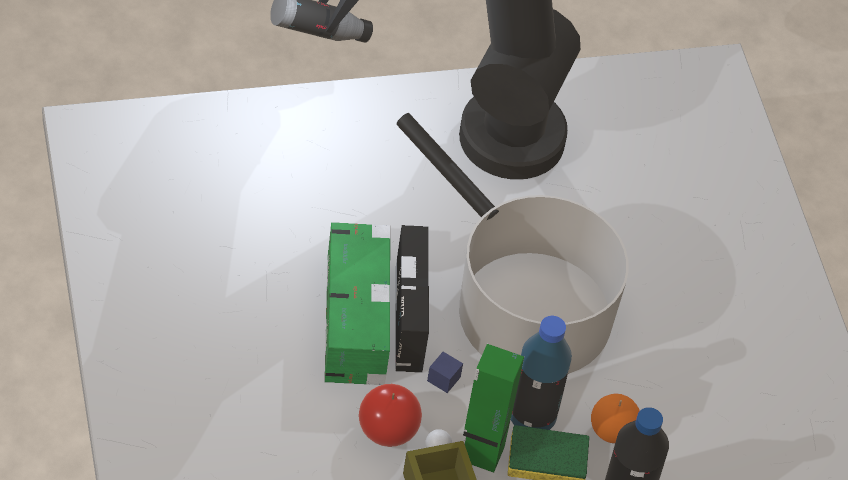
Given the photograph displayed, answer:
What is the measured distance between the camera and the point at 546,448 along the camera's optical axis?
3.032m

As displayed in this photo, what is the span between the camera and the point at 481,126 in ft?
10.896

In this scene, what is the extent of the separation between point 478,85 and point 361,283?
0.313m

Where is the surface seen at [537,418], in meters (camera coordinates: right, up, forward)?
(0.137, -0.215, 3.045)

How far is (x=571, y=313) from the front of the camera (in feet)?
10.450

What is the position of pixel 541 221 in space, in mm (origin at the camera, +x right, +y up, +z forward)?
(148, 23, 3190)

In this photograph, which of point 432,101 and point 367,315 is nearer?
point 367,315

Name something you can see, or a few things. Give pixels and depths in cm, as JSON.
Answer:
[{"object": "pot", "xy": [533, 265], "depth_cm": 322.7}, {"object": "box", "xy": [412, 299], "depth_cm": 307.1}]

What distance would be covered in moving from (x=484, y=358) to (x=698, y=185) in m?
0.570

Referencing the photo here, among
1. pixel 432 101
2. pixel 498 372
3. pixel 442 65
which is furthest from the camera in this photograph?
pixel 442 65

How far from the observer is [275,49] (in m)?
4.524

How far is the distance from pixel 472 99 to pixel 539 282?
28.9 cm

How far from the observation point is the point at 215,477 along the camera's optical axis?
299.1cm

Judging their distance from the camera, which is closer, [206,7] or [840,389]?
[840,389]

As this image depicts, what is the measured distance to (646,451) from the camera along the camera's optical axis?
114.72 inches

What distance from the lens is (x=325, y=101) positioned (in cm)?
336.8

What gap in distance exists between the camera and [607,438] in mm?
3048

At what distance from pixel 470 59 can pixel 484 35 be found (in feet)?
0.217
